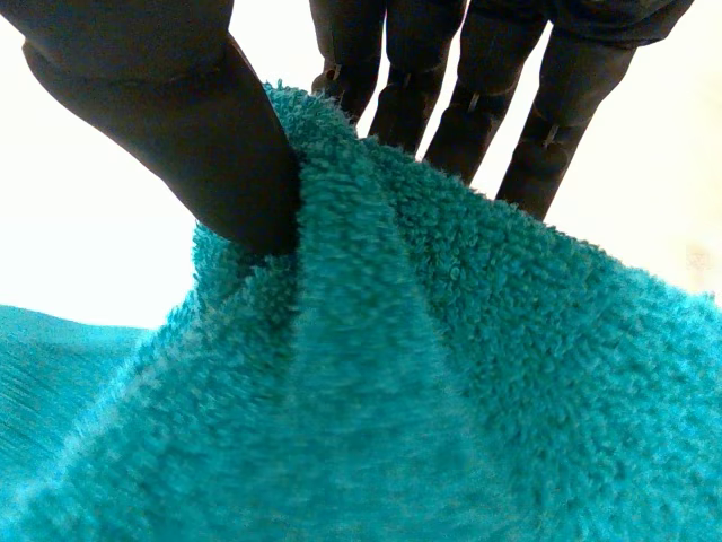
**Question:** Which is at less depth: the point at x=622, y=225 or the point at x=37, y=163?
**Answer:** The point at x=37, y=163.

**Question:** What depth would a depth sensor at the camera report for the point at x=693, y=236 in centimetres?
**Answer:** Approximately 45.2 cm.

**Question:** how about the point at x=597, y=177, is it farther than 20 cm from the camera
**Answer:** Yes.

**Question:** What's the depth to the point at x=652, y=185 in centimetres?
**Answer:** Approximately 47.6 cm.

